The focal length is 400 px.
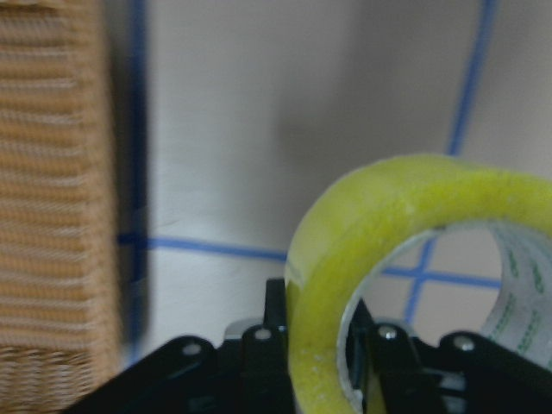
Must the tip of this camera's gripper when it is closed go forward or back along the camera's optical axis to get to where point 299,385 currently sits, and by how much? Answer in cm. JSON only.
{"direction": "back", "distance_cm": 3.7}

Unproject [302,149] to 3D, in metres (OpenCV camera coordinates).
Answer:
(0.015, -0.043, 0.311)

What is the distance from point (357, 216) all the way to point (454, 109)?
23.7 centimetres

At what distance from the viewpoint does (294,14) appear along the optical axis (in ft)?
0.92

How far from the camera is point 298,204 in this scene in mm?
325

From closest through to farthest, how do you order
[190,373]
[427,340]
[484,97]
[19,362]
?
[190,373] → [484,97] → [19,362] → [427,340]

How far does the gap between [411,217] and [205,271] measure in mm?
257

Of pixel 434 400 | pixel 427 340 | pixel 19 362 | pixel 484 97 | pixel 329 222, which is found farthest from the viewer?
pixel 427 340

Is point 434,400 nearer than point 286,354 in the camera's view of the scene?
Yes

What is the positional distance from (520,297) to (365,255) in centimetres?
9.5

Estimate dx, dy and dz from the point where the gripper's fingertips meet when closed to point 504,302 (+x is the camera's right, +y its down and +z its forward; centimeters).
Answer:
(8.5, 0.3, 1.6)

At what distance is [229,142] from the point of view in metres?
0.31

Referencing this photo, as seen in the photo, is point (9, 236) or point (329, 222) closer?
point (329, 222)

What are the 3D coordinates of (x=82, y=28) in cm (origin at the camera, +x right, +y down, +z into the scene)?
(-13.0, -11.5, 26.1)

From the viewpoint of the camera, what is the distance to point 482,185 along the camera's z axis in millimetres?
108

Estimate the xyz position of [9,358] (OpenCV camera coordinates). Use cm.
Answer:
(-22.5, 12.6, 33.0)

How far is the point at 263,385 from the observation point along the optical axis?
88mm

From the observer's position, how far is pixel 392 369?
0.10 m

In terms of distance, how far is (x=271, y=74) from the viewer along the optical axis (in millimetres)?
292

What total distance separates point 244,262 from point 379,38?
0.663 ft

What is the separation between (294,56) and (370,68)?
5.6 cm

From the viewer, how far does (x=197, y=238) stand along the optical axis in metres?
0.33

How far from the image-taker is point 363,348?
12.3 centimetres

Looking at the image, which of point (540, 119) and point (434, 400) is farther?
point (540, 119)

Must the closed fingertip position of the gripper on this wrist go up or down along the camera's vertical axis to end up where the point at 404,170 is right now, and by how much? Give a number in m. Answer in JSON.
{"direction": "up", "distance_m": 0.049}

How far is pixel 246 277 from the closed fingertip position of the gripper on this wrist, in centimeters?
19.1
